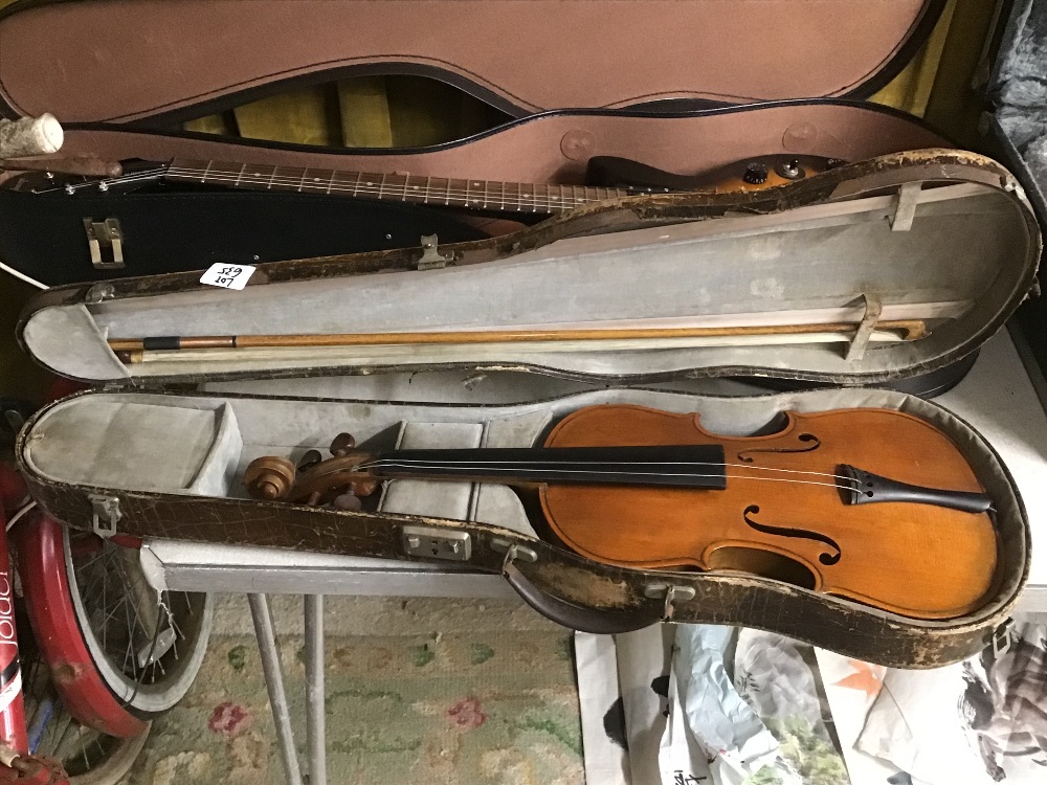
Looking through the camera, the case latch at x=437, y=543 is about 72.3 centimetres away.
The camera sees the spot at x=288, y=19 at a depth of 89.0 centimetres.
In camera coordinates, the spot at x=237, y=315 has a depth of 81.6 centimetres.
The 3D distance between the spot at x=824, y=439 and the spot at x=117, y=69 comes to 74.5 centimetres.
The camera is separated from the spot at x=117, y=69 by 90.5 centimetres.
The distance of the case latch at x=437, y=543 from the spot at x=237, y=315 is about 27.5 centimetres.
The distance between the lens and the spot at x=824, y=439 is 80.2 centimetres.
